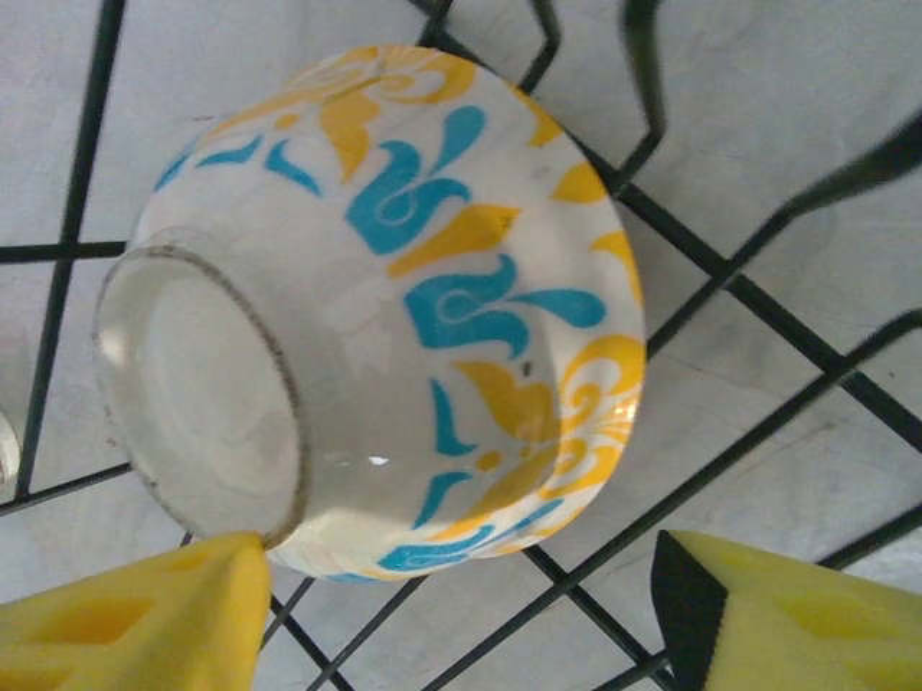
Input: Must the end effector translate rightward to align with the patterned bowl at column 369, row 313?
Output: nope
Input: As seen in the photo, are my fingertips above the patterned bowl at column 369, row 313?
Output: nope
